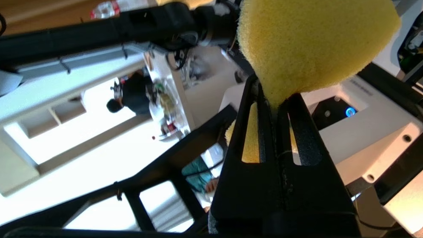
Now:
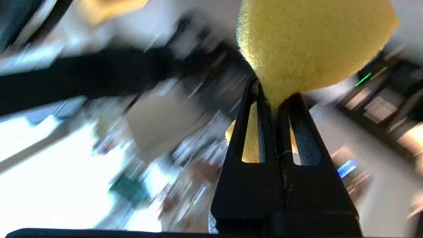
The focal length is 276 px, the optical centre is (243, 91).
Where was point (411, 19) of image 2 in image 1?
out of view
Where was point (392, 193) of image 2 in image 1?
[376, 117]
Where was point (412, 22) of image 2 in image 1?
out of view
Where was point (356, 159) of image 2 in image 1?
[351, 93]
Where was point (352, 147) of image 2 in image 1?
[349, 83]
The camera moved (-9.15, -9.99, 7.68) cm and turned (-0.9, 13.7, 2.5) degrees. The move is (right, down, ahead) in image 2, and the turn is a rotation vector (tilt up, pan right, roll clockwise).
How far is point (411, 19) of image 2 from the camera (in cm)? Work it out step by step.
In image 1: out of view, so can't triangulate
Depth ≈ 25.6 cm
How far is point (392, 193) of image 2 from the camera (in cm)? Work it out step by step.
In image 1: (376, 117)
Lens distortion: small
Without the rotation = (376, 117) rotated by (0.9, -13.7, -2.5) degrees = (303, 107)
Disparity in x = 303 - 392 = -89 px
Pixels from centre = 303 - 243 = 60 px
Depth = (focal length × move right - pixels from centre × move ahead) / disparity = (276 × (-9.15) - 60 × 7.68) / (-89) = (-2525.4 - 460.8) / (-89) = -2986.2 / (-89) = 33.6 cm
